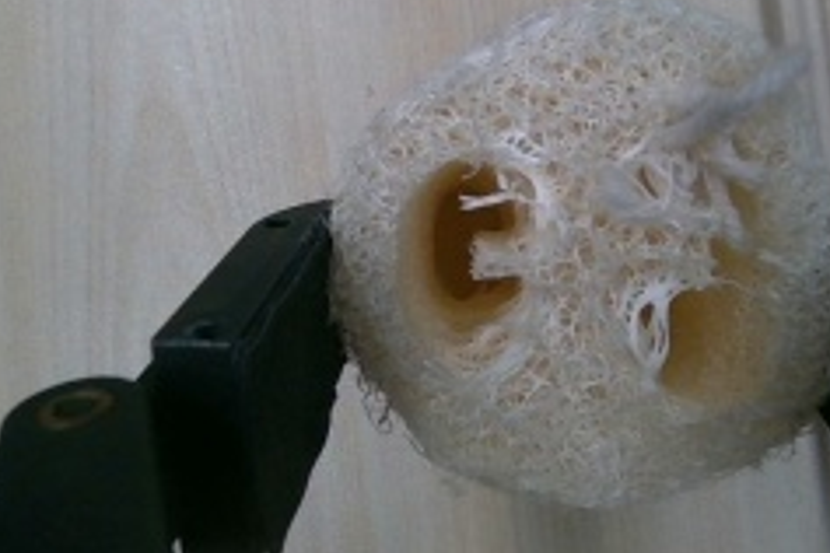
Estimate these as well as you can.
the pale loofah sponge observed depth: 7.4 centimeters.
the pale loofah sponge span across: 5.4 centimeters.
